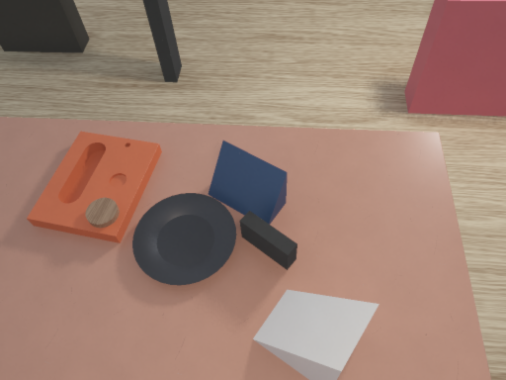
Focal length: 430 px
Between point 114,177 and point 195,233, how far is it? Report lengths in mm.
190
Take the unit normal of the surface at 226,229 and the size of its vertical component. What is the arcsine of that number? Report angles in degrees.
74
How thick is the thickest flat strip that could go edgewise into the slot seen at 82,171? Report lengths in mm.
41
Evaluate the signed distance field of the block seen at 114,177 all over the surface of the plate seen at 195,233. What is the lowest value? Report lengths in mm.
22
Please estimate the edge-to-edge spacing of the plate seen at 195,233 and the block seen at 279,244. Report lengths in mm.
8
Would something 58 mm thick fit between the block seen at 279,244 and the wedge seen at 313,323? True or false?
false
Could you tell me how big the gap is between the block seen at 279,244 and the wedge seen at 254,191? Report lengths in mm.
13
